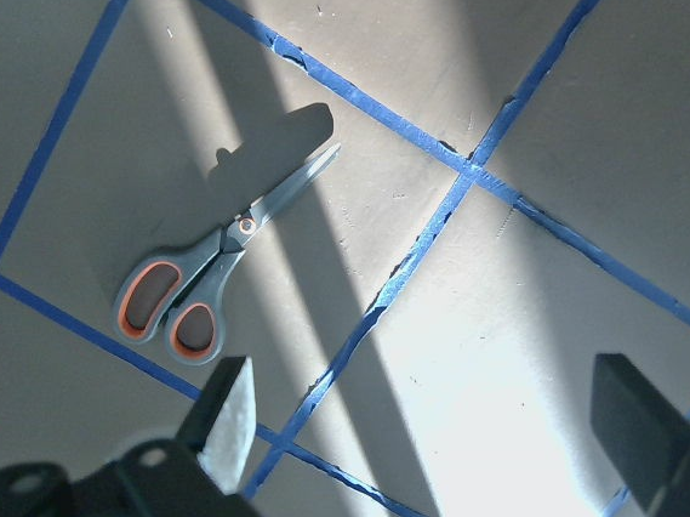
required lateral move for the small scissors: left
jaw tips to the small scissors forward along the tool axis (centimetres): 20.0
